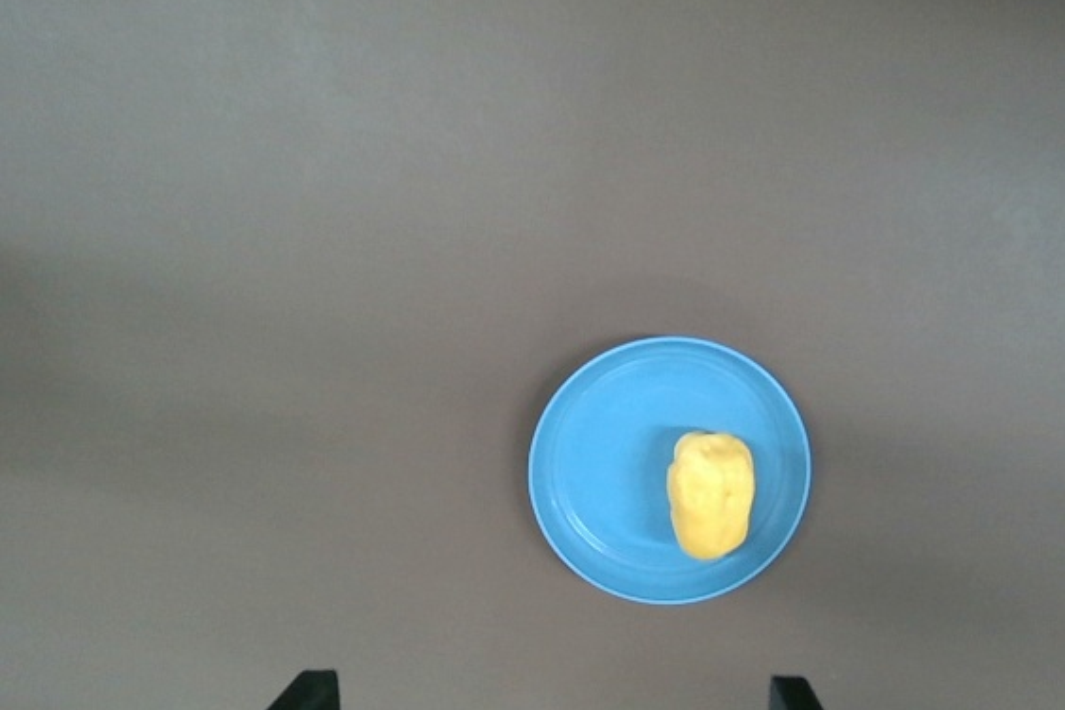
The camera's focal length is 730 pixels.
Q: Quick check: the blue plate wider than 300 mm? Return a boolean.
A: False
